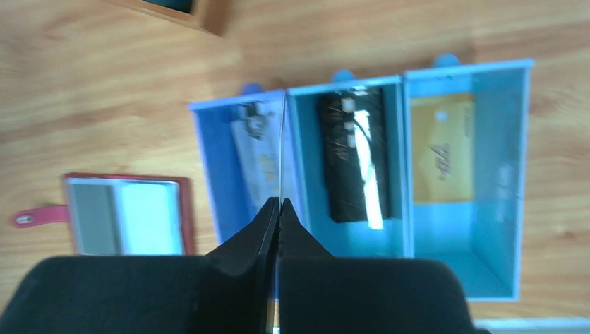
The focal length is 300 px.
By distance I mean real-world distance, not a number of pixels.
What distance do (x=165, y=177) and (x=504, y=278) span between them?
32.2 cm

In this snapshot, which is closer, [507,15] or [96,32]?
[507,15]

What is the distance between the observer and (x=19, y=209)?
1.210 feet

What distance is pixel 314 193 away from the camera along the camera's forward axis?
25.9 centimetres

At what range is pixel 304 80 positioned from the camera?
280 mm

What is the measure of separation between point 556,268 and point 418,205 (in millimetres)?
138

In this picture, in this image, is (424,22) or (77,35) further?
(77,35)

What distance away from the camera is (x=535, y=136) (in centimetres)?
25.8

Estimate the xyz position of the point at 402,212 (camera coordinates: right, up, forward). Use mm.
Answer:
(77, -32, 219)

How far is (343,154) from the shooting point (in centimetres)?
27.2

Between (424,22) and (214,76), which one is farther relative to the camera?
(214,76)

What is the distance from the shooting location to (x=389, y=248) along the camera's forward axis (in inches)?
11.57

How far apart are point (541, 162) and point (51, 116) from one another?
494 mm

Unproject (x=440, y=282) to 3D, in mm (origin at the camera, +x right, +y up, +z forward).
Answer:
(15, -12, 32)

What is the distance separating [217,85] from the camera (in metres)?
0.29

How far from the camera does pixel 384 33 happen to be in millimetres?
260

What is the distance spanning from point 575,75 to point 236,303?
1.051 ft

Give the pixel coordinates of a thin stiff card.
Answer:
(282, 139)
